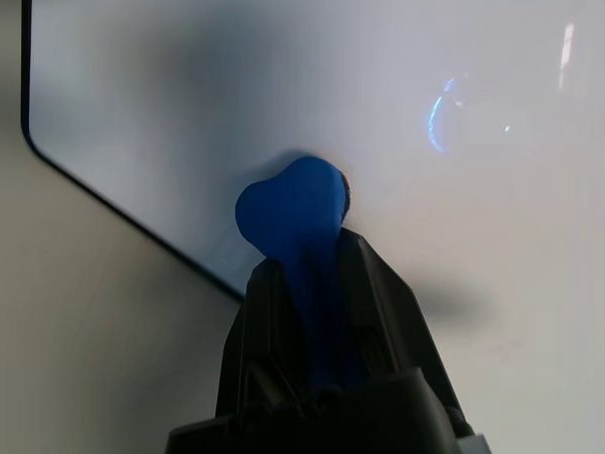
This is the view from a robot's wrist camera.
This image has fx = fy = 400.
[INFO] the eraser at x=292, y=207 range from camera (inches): 5
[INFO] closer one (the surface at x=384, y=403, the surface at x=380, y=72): surface at x=384, y=403
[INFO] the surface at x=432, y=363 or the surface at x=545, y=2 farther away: surface at x=545, y=2
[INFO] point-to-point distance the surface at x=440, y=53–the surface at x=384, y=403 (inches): 4
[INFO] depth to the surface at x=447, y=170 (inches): 5
